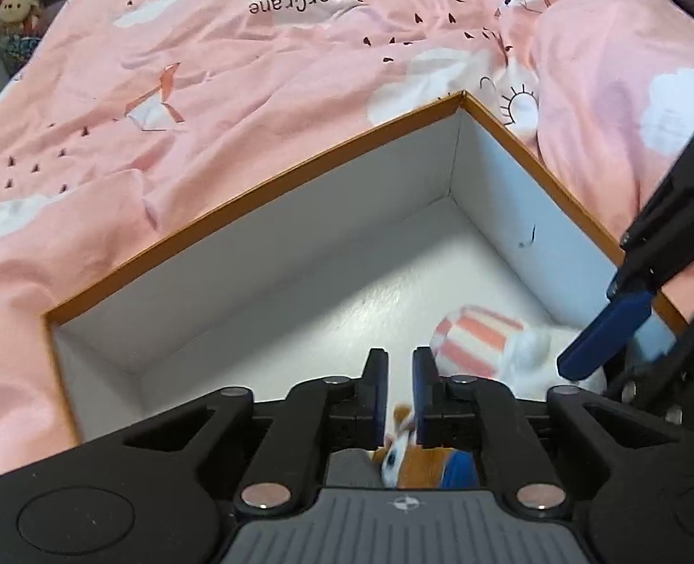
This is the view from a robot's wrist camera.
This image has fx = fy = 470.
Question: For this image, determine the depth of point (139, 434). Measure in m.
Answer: 0.081 m.

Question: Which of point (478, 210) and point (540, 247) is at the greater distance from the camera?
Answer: Point (478, 210).

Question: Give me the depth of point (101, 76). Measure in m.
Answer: 0.532 m.

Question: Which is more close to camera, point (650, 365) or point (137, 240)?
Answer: Point (650, 365).

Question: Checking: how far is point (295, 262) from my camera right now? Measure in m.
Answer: 0.326 m.

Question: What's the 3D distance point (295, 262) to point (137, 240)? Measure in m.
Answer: 0.140 m.

